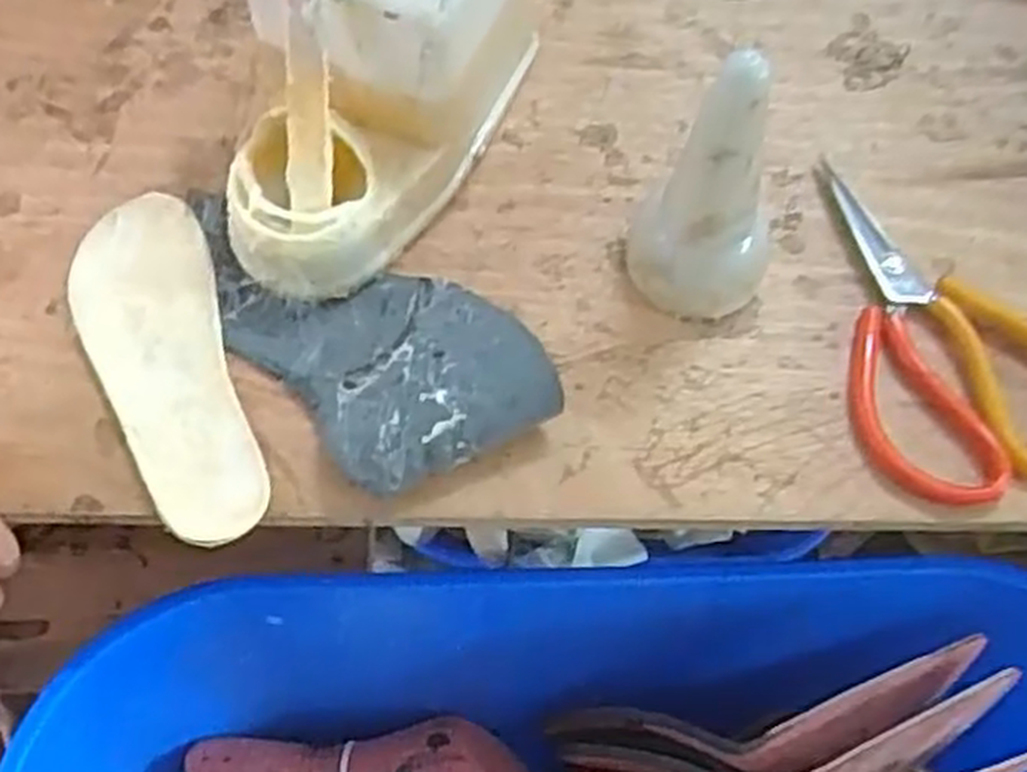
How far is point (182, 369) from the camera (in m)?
0.481
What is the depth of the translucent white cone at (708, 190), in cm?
45.8
